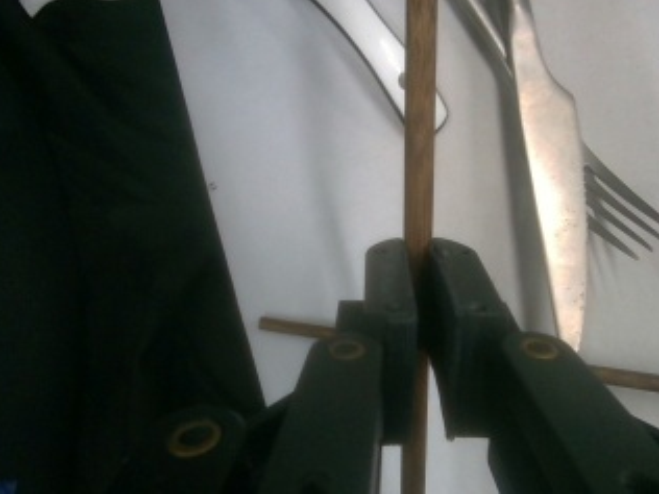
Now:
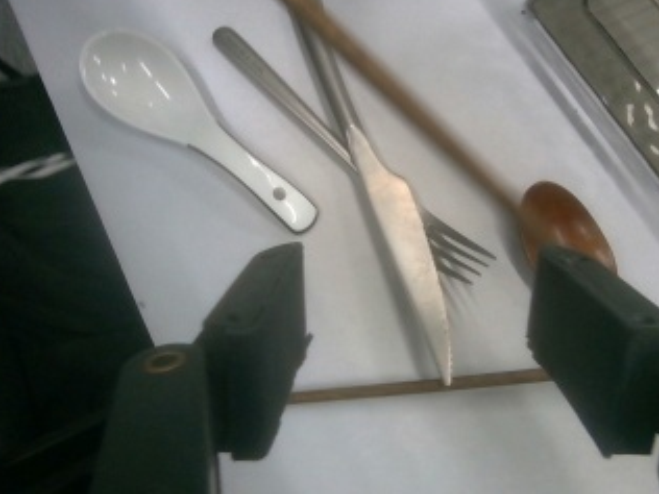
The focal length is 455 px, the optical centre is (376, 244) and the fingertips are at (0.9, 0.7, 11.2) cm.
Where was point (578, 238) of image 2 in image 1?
out of view
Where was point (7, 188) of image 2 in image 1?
[69, 3]
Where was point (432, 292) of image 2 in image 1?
[576, 255]
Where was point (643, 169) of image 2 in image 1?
out of view
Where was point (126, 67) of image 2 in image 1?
out of view
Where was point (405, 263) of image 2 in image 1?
[548, 210]
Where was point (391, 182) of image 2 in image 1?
[552, 97]
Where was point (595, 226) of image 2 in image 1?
out of view
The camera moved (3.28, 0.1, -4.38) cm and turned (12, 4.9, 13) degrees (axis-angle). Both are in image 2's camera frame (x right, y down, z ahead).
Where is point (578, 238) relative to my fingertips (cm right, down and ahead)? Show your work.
Same point in image 1: out of view, so can't triangulate
Estimated depth ≈ 21.3 cm
Right of the camera = (x - centre x) × depth / focal length = (578 - 376) × 21.3 / 455 = 9.5 cm
Down from the camera = (y - centre y) × depth / focal length = (238 - 244) × 21.3 / 455 = -0.3 cm
Offset = (right, down, depth) - fingertips = (9.5, -0.3, 21.3) - (0.9, 0.7, 11.2) = (8.6, -1.0, 10.1) cm
Between the fingers? no
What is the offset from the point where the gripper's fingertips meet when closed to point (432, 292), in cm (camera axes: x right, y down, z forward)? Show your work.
Same point in image 1: (576, 255)
Lens distortion: small
Without the rotation = (576, 255) rotated by (-12, -4.9, -13) degrees = (542, 309)
Disparity in x = 542 - 432 = 110 px
Pixels from centre = 542 - 376 = 166 px
Depth = (focal length × move right - pixels from centre × move ahead) / disparity = (455 × 3.28 - 166 × (-4.38)) / 110 = (1492.4 - (-727.08)) / 110 = 2219.48 / 110 = 20.2 cm
Right of the camera = (x - centre x) × depth / focal length = (432 - 376) × 20.2 / 455 = 2.5 cm
Down from the camera = (y - centre y) × depth / focal length = (292 - 244) × 20.2 / 455 = 2.1 cm
Offset = (right, down, depth) - fingertips = (2.5, 2.1, 20.2) - (0.9, 0.7, 11.2) = (1.6, 1.4, 9.0) cm
Between the fingers? no
